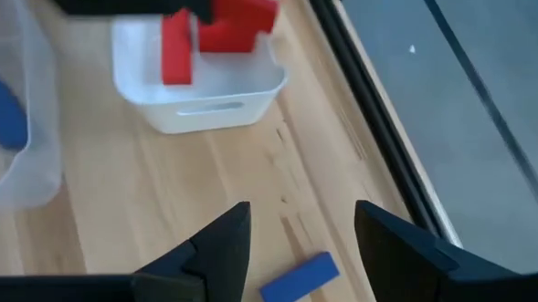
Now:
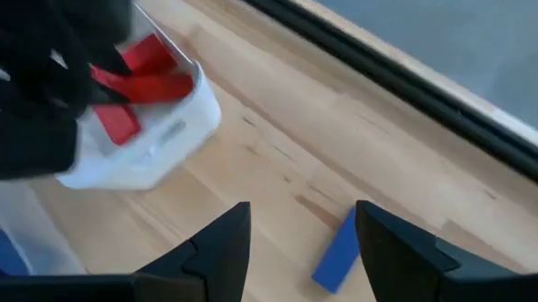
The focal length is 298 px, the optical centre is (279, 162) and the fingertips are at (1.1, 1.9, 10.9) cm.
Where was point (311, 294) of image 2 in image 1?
out of view
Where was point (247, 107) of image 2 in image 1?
[286, 123]
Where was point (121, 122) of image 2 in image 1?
[178, 66]
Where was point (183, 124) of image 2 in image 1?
[240, 105]
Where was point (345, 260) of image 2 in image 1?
[298, 291]
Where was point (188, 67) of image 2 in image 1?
[269, 65]
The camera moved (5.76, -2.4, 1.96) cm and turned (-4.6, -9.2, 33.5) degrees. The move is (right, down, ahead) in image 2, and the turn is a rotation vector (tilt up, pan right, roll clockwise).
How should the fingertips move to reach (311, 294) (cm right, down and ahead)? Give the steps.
In image 1: out of view, so can't triangulate
Depth ≈ 26.0 cm
Right of the camera = (x - centre x) × depth / focal length = (311 - 279) × 26.0 / 298 = 2.8 cm
Down from the camera = (y - centre y) × depth / focal length = (294 - 162) × 26.0 / 298 = 11.5 cm
From the fingertips = (right, down, depth) - fingertips = (2.8, 11.5, 26.0) - (1.1, 1.9, 10.9) = (1.7, 9.6, 15.1) cm
Between the fingers? no
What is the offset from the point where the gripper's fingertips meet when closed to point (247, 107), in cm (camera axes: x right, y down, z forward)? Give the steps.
In image 1: (286, 123)
Lens distortion: small
Corrected for the turn = (286, 123) rotated by (4.6, 9.2, -33.5) degrees = (302, 88)
Disparity in x = 302 - 247 = 55 px
Pixels from centre = 302 - 279 = 23 px
Depth = (focal length × move right - pixels from centre × move ahead) / disparity = (298 × 5.76 - 23 × 1.96) / 55 = (1716.48 - 45.08) / 55 = 1671.4 / 55 = 30.4 cm
Right of the camera = (x - centre x) × depth / focal length = (247 - 279) × 30.4 / 298 = -3.3 cm
Down from the camera = (y - centre y) × depth / focal length = (107 - 162) × 30.4 / 298 = -5.6 cm
From the fingertips = (right, down, depth) - fingertips = (-3.3, -5.6, 30.4) - (1.1, 1.9, 10.9) = (-4.4, -7.5, 19.5) cm
Between the fingers? no
